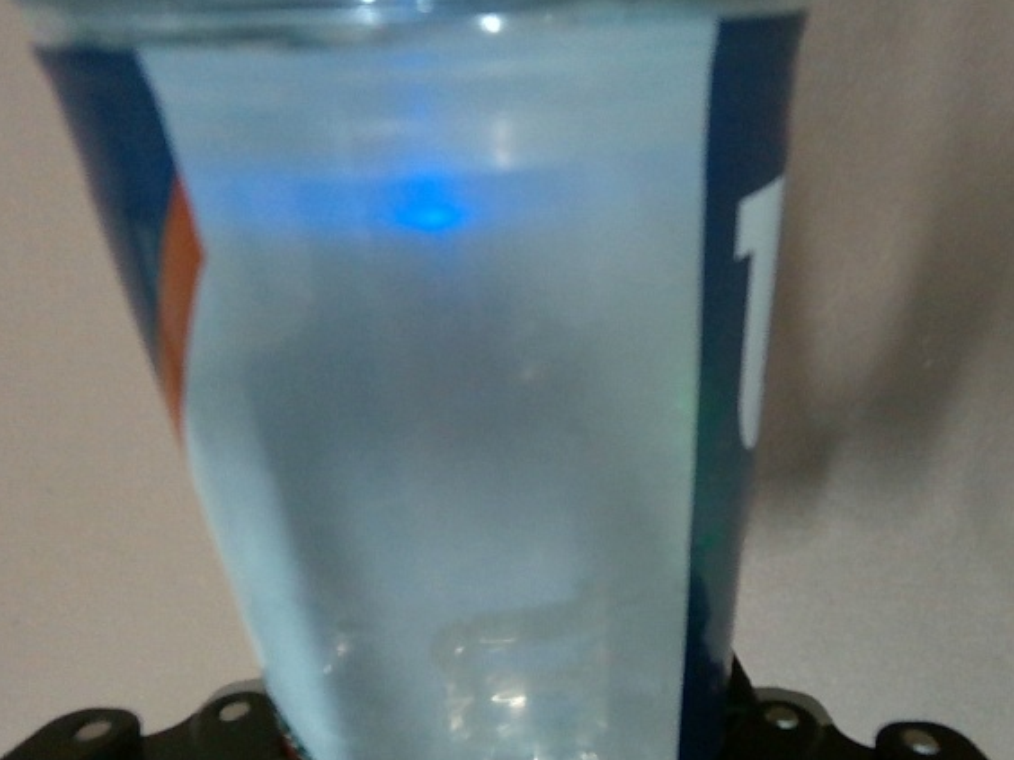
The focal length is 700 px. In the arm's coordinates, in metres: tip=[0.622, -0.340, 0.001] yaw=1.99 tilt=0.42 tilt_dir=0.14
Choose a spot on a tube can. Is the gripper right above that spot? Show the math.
Tube can: pixel (479, 408)
Spot straight below the gripper: (536, 632)
Offset right in the picture ≈ 0.000 m
Offset up in the picture ≈ 0.080 m
Picture right, in the arm's axes = (cos(yaw), sin(yaw)) = (cos(1.99), sin(1.99)) = (-0.407, 0.913)
Picture up, in the arm's axes = (-sin(yaw), cos(yaw)) = (-0.913, -0.407)
Move = offset right × picture right + offset up × picture up = 0.000 × (-0.407, 0.913) + 0.080 × (-0.913, -0.407) = (-0.073, -0.033) m
Target = tip + move = (0.622, -0.340) + (-0.073, -0.033) = (0.549, -0.373) m
Distance to move = √((-0.073)² + (-0.033)²) = 0.080 m
Lined up (within 0.02 m)? 0.080 ≥ 0.02, so no
